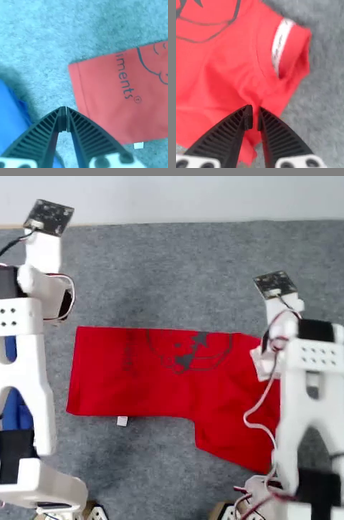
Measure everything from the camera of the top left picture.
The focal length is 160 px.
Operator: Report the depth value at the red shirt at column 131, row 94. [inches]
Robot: Around 10.4 inches.
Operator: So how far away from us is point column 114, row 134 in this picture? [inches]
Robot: Approximately 10.5 inches.
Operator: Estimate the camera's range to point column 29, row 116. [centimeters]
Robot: Depth: 26.8 centimeters.
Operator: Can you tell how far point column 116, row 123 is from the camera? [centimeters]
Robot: The depth is 26.6 centimeters.
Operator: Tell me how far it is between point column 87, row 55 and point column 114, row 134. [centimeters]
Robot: roughly 13.9 centimeters
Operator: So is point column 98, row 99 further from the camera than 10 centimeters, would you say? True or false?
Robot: True
